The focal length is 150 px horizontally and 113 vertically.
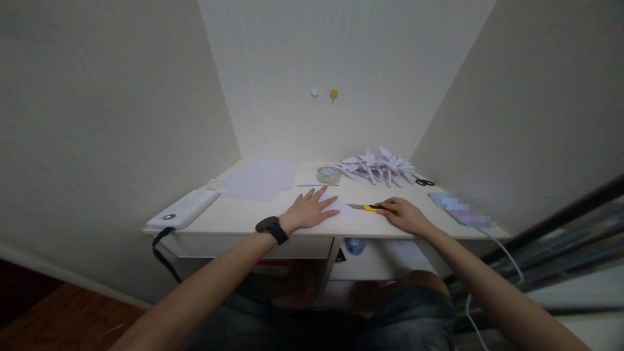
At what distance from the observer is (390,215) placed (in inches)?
14.75

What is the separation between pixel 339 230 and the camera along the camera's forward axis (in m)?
0.353

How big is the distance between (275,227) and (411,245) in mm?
615

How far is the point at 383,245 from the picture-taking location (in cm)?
62.2

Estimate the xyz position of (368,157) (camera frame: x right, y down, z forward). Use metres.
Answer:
(0.203, -0.104, 0.623)

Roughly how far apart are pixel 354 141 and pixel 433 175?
0.370 meters

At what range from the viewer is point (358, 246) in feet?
1.928

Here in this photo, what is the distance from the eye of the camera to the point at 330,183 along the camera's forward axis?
0.537 m

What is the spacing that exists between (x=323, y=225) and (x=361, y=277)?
375 mm

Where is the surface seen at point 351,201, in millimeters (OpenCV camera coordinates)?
(94, 94, 433)

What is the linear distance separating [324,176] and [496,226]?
18.42 inches

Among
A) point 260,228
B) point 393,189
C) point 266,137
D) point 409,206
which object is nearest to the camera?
point 260,228

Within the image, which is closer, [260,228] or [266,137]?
[260,228]

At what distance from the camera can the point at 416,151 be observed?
691 millimetres

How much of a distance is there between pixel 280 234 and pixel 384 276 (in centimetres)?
49.2

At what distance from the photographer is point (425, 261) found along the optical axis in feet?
1.827

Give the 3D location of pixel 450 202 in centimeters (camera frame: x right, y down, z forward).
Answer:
(40.0, 10.4, 46.5)

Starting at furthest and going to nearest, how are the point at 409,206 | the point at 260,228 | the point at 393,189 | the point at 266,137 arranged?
the point at 266,137
the point at 393,189
the point at 409,206
the point at 260,228

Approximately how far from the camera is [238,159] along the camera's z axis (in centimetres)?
69.2

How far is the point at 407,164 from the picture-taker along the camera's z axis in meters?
0.643

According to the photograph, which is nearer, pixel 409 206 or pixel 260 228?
pixel 260 228

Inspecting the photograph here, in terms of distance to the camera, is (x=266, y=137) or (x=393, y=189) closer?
(x=393, y=189)

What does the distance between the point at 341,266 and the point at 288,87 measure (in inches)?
34.54
